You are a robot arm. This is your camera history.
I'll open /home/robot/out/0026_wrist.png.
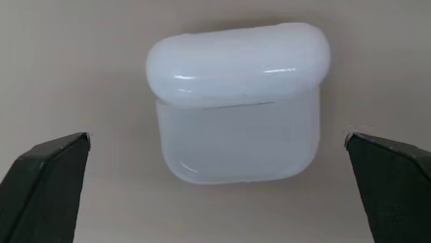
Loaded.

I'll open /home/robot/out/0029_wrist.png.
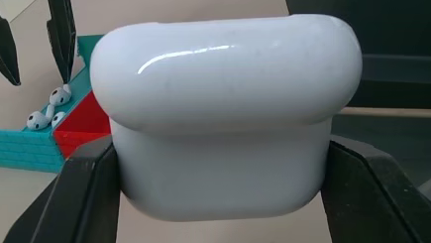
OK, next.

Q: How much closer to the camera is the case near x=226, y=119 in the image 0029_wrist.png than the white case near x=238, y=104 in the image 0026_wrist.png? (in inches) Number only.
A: 1.5
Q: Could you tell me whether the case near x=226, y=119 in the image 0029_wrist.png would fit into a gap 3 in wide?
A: Yes
